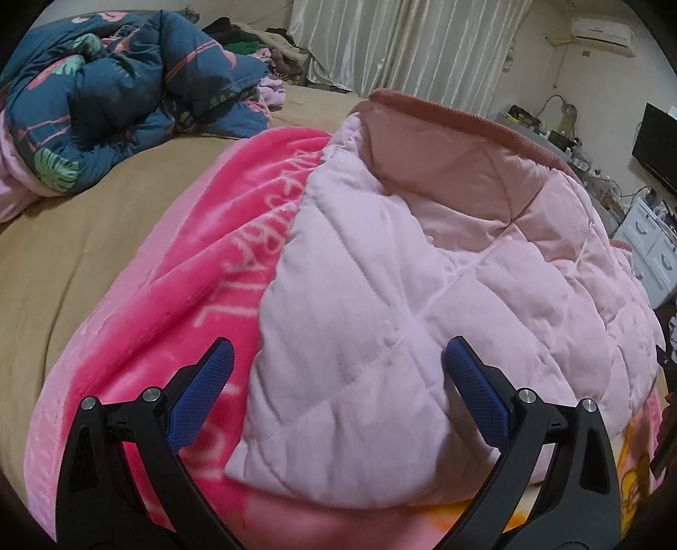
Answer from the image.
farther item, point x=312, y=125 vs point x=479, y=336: Point x=312, y=125.
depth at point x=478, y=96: 73.4 inches.
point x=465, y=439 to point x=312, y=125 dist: 28.2 inches.
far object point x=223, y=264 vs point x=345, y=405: Point x=223, y=264.
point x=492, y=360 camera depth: 4.1 inches.
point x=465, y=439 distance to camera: 3.1 inches.
